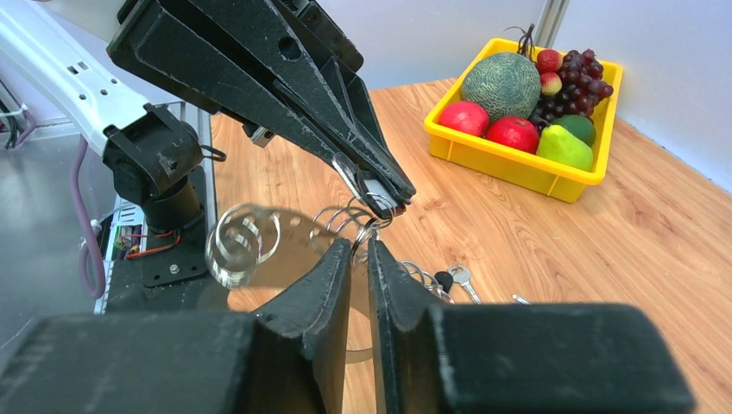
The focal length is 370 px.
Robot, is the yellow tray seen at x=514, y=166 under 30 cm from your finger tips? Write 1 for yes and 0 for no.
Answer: 0
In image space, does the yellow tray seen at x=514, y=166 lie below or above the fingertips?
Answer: above
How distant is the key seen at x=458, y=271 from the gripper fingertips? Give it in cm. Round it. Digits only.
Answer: 32
